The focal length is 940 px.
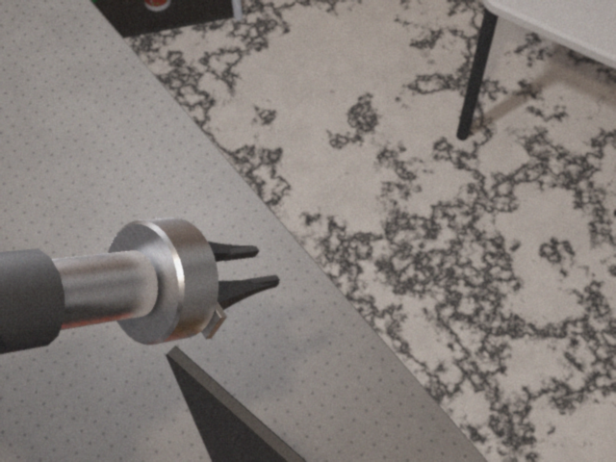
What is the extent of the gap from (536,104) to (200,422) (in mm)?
1671

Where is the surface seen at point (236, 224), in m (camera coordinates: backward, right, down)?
(-1.093, -0.084, -0.007)

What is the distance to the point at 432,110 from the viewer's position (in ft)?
6.99

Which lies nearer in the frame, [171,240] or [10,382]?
[171,240]

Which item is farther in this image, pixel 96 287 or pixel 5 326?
pixel 96 287

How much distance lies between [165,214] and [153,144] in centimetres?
9.9

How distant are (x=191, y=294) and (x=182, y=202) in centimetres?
54.1

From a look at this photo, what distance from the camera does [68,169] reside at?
1131mm

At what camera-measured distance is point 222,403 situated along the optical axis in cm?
51.7

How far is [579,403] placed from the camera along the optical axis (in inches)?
71.28

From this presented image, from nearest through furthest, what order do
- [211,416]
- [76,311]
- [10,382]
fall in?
[76,311]
[211,416]
[10,382]

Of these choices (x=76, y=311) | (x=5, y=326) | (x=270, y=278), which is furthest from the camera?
(x=270, y=278)

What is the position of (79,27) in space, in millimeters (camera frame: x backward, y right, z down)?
(-1232, -301, -268)

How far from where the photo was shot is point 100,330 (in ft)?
3.39

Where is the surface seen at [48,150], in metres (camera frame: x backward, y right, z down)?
(-1.144, -0.317, -0.098)

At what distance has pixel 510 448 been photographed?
69.79 inches

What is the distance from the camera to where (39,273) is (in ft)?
1.69

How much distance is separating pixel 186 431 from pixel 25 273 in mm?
507

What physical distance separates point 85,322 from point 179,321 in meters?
0.06

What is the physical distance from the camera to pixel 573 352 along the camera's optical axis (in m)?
1.86

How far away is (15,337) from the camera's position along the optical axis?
50.7cm

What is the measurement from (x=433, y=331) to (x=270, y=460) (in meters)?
1.38
